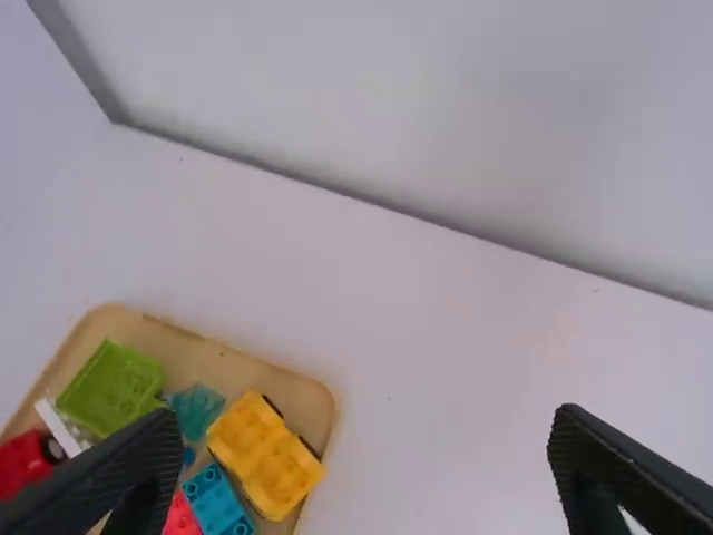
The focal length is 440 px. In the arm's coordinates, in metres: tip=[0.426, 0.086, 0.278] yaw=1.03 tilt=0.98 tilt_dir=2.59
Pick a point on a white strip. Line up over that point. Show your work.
White strip: pixel (62, 428)
Going straight down, the gripper lands at: (363, 495)
Error right in the picture ≈ -0.245 m
Error up in the picture ≈ 0.047 m
Picture right, in the arm's axes = (cos(yaw), sin(yaw)) = (cos(1.03), sin(1.03)) = (0.515, 0.857)
Picture up, in the arm's axes = (-sin(yaw), cos(yaw)) = (-0.857, 0.515)
Move = error right × picture right + error up × picture up = -0.245 × (0.515, 0.857) + 0.047 × (-0.857, 0.515) = (-0.166, -0.186) m
Target = tip + move = (0.426, 0.086) + (-0.166, -0.186) = (0.260, -0.100) m
Distance to move = √((-0.166)² + (-0.186)²) = 0.249 m
Lined up to begin with (within 0.02 m)? 0.249 ≥ 0.02, so no
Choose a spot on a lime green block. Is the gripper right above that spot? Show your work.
Lime green block: pixel (113, 388)
Going straight down, the gripper lands at: (363, 495)
Error right in the picture ≈ -0.209 m
Error up in the picture ≈ 0.078 m
Picture right, in the arm's axes = (cos(yaw), sin(yaw)) = (cos(1.03), sin(1.03)) = (0.515, 0.857)
Picture up, in the arm's axes = (-sin(yaw), cos(yaw)) = (-0.857, 0.515)
Move = error right × picture right + error up × picture up = -0.209 × (0.515, 0.857) + 0.078 × (-0.857, 0.515) = (-0.174, -0.139) m
Target = tip + move = (0.426, 0.086) + (-0.174, -0.139) = (0.252, -0.053) m
Distance to move = √((-0.174)² + (-0.139)²) = 0.223 m
Lined up (within 0.02 m)? 0.223 ≥ 0.02, so no
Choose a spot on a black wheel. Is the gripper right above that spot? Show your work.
Black wheel: pixel (52, 449)
Going straight down, the gripper lands at: (363, 495)
Error right in the picture ≈ -0.258 m
Error up in the picture ≈ 0.033 m
Picture right, in the arm's axes = (cos(yaw), sin(yaw)) = (cos(1.03), sin(1.03)) = (0.515, 0.857)
Picture up, in the arm's axes = (-sin(yaw), cos(yaw)) = (-0.857, 0.515)
Move = error right × picture right + error up × picture up = -0.258 × (0.515, 0.857) + 0.033 × (-0.857, 0.515) = (-0.161, -0.204) m
Target = tip + move = (0.426, 0.086) + (-0.161, -0.204) = (0.265, -0.118) m
Distance to move = √((-0.161)² + (-0.204)²) = 0.260 m
Lined up (within 0.02 m)? 0.260 ≥ 0.02, so no
